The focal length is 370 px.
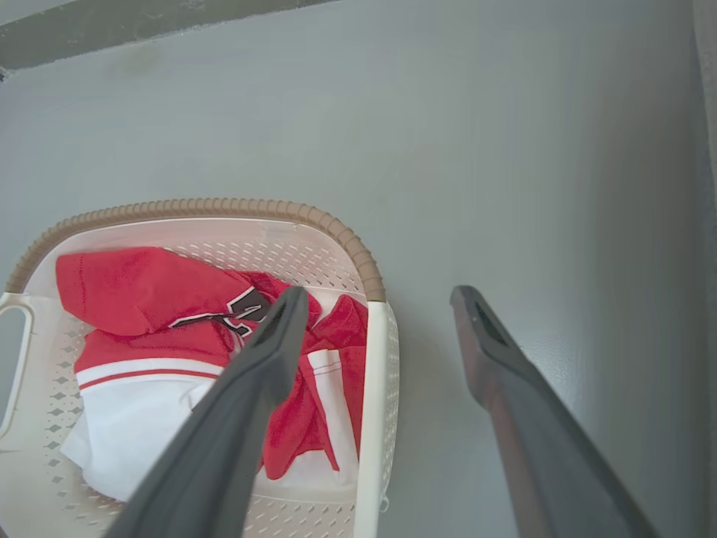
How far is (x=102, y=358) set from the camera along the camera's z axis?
0.256 meters

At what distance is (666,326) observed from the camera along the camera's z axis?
0.216m

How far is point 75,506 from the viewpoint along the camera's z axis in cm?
25.5

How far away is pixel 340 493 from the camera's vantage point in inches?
9.83

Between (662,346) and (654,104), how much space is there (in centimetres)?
17.4

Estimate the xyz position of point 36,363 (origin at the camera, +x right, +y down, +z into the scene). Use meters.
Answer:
(-0.236, 0.069, 0.266)

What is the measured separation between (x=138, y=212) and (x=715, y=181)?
332 millimetres

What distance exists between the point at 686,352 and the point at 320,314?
0.236 meters

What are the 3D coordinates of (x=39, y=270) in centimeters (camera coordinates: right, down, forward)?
(-22.6, 0.1, 25.8)

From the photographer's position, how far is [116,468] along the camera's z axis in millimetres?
261

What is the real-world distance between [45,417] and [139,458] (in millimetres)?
84

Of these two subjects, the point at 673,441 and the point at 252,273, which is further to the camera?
the point at 252,273

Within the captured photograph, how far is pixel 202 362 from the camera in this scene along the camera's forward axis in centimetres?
25.6

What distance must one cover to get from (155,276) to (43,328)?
0.104 meters

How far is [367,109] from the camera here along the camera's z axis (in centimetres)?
33.0

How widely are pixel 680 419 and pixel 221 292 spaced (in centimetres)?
30.2

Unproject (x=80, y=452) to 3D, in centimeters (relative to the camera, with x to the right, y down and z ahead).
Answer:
(-21.0, 13.8, 27.3)

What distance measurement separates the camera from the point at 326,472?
0.838ft

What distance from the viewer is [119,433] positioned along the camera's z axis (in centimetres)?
26.0
